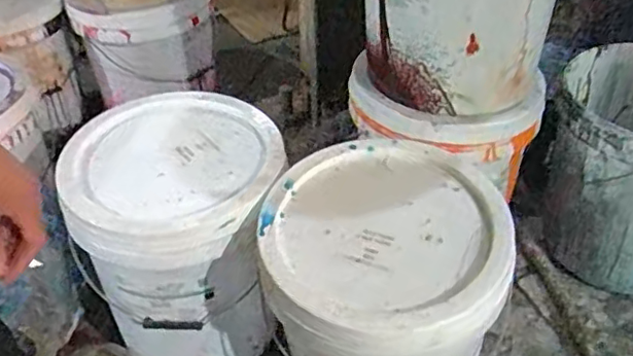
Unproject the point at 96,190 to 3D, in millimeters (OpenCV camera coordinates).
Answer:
(-292, 16, 828)

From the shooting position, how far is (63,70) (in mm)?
1403

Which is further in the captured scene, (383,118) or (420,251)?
(383,118)

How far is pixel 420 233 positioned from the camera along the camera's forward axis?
2.522ft

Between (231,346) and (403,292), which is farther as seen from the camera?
(231,346)

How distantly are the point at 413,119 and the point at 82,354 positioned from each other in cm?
66.5

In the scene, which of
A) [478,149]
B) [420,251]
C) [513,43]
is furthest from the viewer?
[478,149]

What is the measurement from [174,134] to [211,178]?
0.125 metres

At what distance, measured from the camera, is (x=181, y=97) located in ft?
3.284

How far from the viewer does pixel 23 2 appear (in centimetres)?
129.9

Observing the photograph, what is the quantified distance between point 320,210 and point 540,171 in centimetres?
50.8

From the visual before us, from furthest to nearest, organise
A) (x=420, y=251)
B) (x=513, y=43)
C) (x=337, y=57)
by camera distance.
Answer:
(x=337, y=57) → (x=513, y=43) → (x=420, y=251)

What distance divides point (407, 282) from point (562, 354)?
475mm

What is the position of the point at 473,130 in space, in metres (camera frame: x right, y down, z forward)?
(0.229, -0.070, 0.883)

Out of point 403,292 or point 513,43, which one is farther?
point 513,43

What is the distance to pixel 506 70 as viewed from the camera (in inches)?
32.73

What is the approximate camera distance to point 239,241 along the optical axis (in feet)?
2.701

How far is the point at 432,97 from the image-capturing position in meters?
0.881

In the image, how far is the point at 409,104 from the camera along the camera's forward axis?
0.919 m

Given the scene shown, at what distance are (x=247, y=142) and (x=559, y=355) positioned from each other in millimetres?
614

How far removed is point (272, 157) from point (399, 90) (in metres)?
0.219

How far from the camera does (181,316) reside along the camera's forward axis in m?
0.881

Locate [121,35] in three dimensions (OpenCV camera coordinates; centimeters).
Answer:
(-40.7, -29.9, 127.4)
